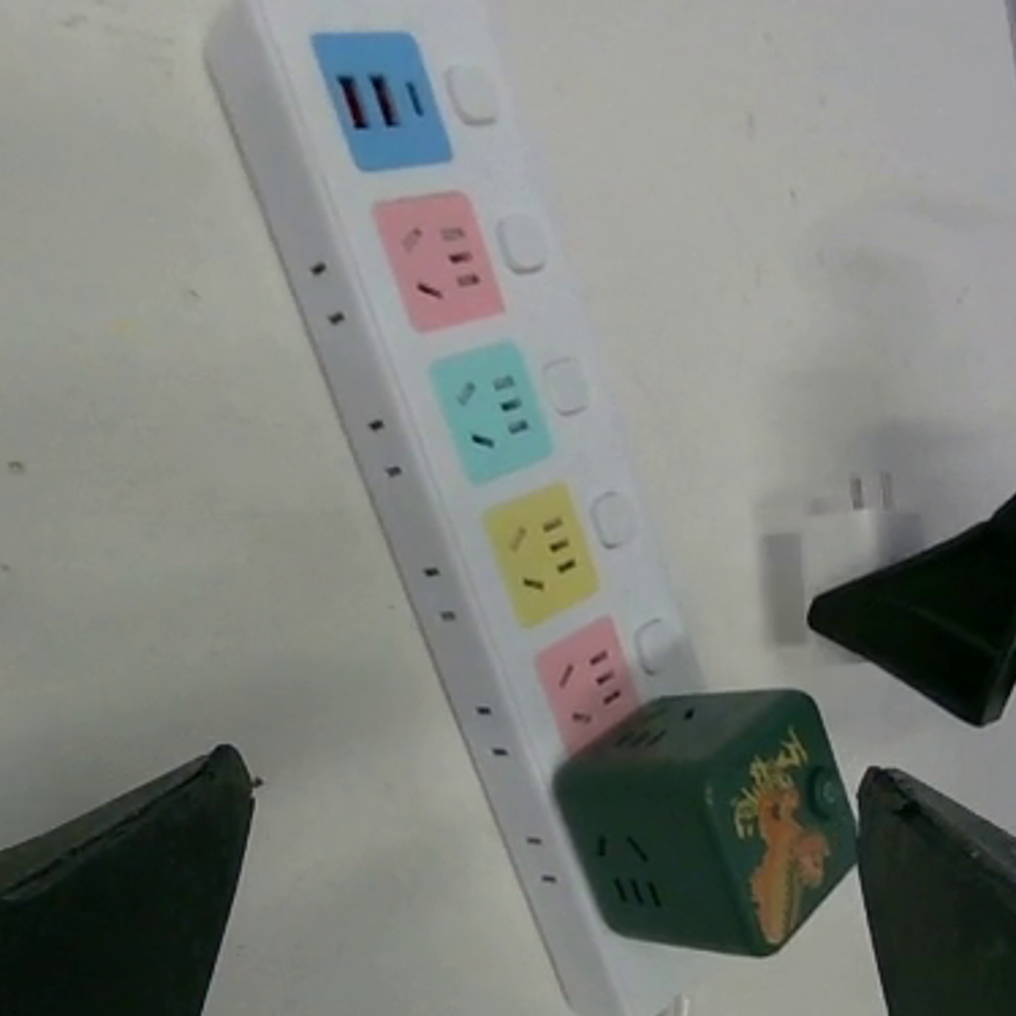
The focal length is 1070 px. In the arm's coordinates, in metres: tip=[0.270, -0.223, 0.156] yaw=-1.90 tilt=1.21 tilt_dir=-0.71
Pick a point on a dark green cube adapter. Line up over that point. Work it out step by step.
Dark green cube adapter: at (707, 813)
Spot straight below the gripper: (147, 801)
Gap right in the image ≈ 0.103 m
Gap up in the image ≈ -0.001 m
Image right, in the arm's axes = (cos(yaw), sin(yaw)) = (cos(-1.90), sin(-1.90)) = (-0.323, -0.946)
Image up, in the arm's axes = (-sin(yaw), cos(yaw)) = (0.946, -0.323)
Move = gap right × image right + gap up × image up = 0.103 × (-0.323, -0.946) + (-0.001) × (0.946, -0.323) = (-0.034, -0.097) m
New position = tip + move = (0.270, -0.223) + (-0.034, -0.097) = (0.236, -0.320) m
Length of the move = √((-0.034)² + (-0.097)²) = 0.103 m
Lined up already (within 0.02 m)? 0.103 ≥ 0.02, so no
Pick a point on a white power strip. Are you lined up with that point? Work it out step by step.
White power strip: at (368, 107)
Spot straight below the gripper: (147, 801)
Gap right in the image ≈ 0.026 m
Gap up in the image ≈ 0.177 m
Image right, in the arm's axes = (cos(yaw), sin(yaw)) = (cos(-1.90), sin(-1.90)) = (-0.323, -0.946)
Image up, in the arm's axes = (-sin(yaw), cos(yaw)) = (0.946, -0.323)
Move = gap right × image right + gap up × image up = 0.026 × (-0.323, -0.946) + 0.177 × (0.946, -0.323) = (0.159, -0.082) m
New position = tip + move = (0.270, -0.223) + (0.159, -0.082) = (0.429, -0.305) m
Length of the move = √(0.159² + (-0.082)²) = 0.179 m
Lined up (within 0.02 m)? 0.179 ≥ 0.02, so no
